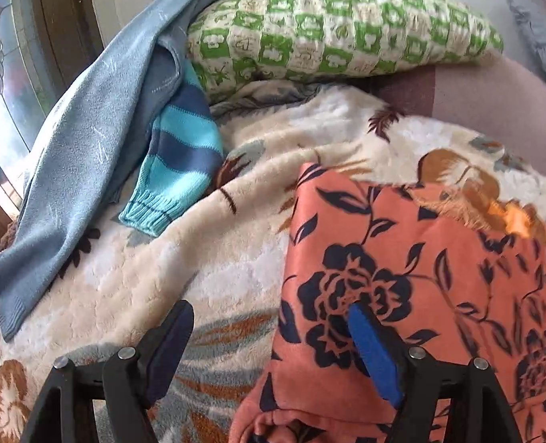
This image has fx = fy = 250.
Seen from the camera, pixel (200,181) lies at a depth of 0.22 meters.
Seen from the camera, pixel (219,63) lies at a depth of 0.25 meters.
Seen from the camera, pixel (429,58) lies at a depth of 0.24 meters.
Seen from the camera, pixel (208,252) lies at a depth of 0.17 meters.
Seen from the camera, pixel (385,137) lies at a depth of 0.27 meters.
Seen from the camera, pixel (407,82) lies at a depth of 0.31 meters.
